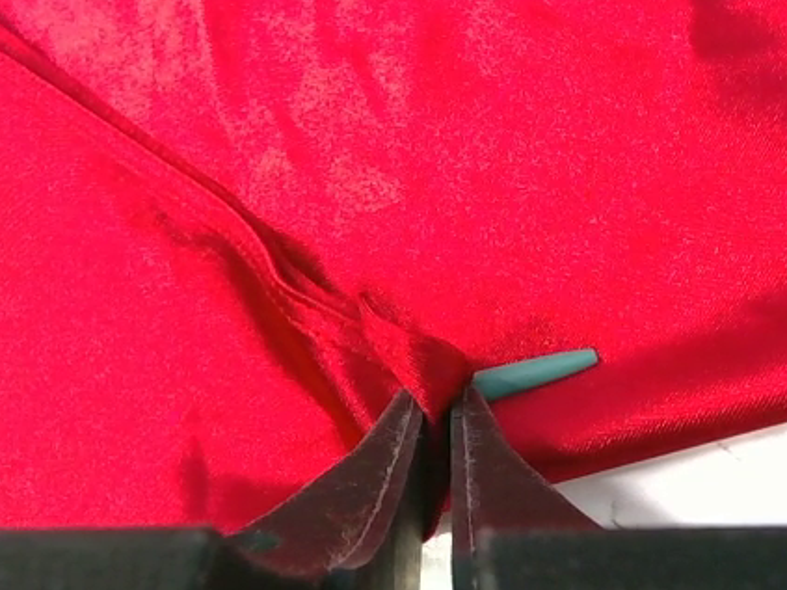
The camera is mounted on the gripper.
Operator: In the approach direction, what's the distance between the fingertips and the cloth @ (281, 144)? (in millimeters) Tell me briefly.
Robot: It's 73 mm.
Operator: Is the cloth @ (281, 144) on the gripper's right or left side? Tell me briefly.
Robot: Left, I think.
